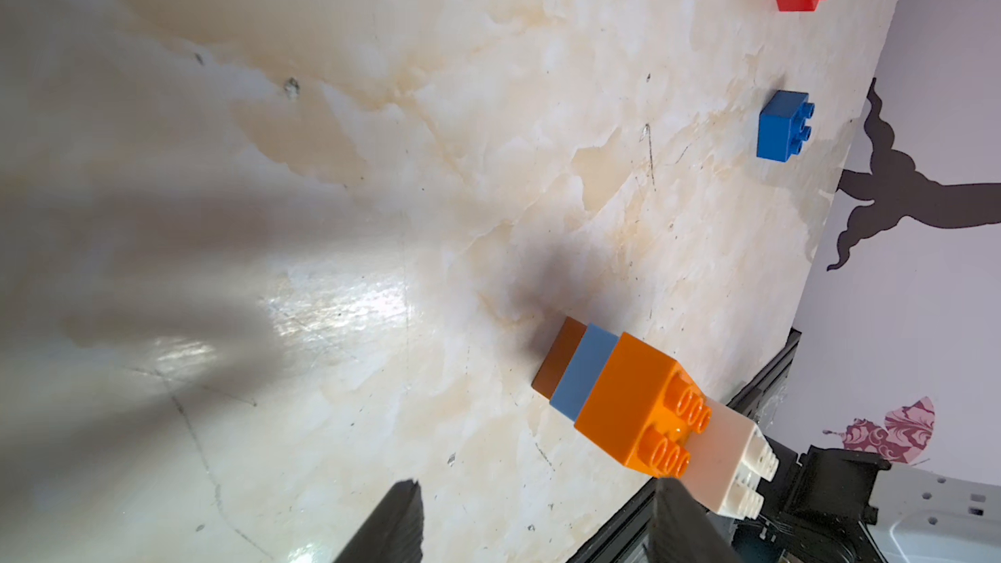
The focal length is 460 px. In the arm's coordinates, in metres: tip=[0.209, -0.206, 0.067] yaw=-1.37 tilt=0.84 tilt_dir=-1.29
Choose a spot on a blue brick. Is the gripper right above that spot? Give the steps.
Blue brick: pixel (597, 345)
Going straight down, the gripper lands at: (390, 389)
Error right in the picture ≈ 0.054 m
Error up in the picture ≈ 0.000 m
Picture right, in the arm's axes = (cos(yaw), sin(yaw)) = (cos(-1.37), sin(-1.37)) = (0.199, -0.980)
Picture up, in the arm's axes = (-sin(yaw), cos(yaw)) = (0.980, 0.199)
Move = error right · picture right + error up · picture up = 0.054 · (0.199, -0.980) + 0.000 · (0.980, 0.199) = (0.011, -0.053) m
New position = tip + move = (0.209, -0.206) + (0.011, -0.053) = (0.220, -0.259) m
Distance to move = √(0.011² + (-0.053)²) = 0.054 m
Lined up (within 0.02 m)? 0.054 ≥ 0.02, so no
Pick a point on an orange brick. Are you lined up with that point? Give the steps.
Orange brick: pixel (642, 413)
Going straight down, the gripper lands at: (390, 389)
Error right in the picture ≈ 0.045 m
Error up in the picture ≈ -0.006 m
Picture right, in the arm's axes = (cos(yaw), sin(yaw)) = (cos(-1.37), sin(-1.37)) = (0.199, -0.980)
Picture up, in the arm's axes = (-sin(yaw), cos(yaw)) = (0.980, 0.199)
Move = error right · picture right + error up · picture up = 0.045 · (0.199, -0.980) + (-0.006) · (0.980, 0.199) = (0.003, -0.045) m
New position = tip + move = (0.209, -0.206) + (0.003, -0.045) = (0.212, -0.251) m
Distance to move = √(0.003² + (-0.045)²) = 0.045 m
Lined up (within 0.02 m)? 0.045 ≥ 0.02, so no
